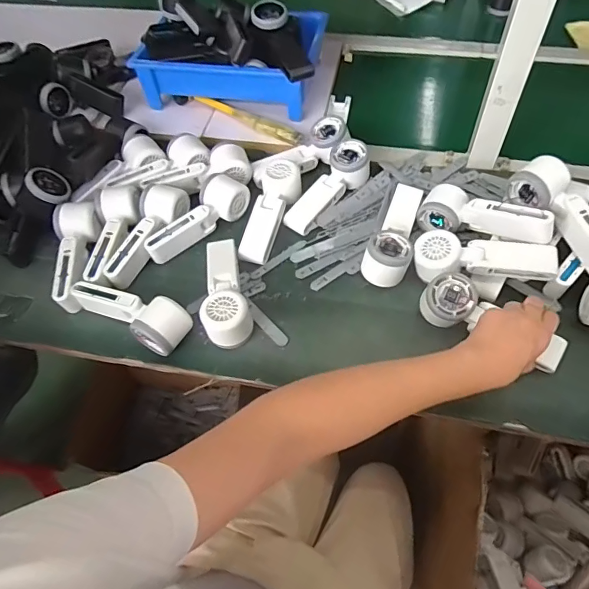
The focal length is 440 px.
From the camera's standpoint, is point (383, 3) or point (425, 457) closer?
point (425, 457)

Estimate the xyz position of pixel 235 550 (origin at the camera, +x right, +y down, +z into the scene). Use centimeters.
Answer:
(-7.5, 32.6, 56.2)

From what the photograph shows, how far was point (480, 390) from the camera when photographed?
0.43 metres

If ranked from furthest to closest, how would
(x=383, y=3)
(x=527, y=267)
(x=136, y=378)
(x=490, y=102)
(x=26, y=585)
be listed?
(x=136, y=378)
(x=383, y=3)
(x=490, y=102)
(x=527, y=267)
(x=26, y=585)

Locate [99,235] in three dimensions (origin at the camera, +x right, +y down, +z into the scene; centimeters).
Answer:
(-27.1, -8.2, 62.8)

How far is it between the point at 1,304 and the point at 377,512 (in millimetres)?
615

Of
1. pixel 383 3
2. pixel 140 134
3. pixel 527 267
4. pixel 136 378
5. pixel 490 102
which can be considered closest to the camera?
pixel 527 267

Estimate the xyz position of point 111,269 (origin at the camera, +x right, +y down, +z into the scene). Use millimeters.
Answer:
(-246, -34, 604)

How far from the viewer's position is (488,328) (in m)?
0.46

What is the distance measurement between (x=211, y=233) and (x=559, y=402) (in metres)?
0.51

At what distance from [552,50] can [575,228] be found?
0.58 m

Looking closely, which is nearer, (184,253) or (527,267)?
(527,267)

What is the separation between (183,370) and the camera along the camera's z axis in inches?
21.60

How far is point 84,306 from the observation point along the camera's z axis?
615mm

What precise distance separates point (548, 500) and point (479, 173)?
26.06 inches

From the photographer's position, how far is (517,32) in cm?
53.0

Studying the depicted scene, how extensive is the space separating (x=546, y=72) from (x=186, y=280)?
7.514ft

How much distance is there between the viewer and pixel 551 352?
1.640 feet

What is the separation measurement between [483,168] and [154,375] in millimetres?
994

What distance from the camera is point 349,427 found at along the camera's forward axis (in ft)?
1.31

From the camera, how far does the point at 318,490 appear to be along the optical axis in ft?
2.17

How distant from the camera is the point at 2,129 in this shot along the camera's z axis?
0.71 m

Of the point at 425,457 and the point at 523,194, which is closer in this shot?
the point at 523,194
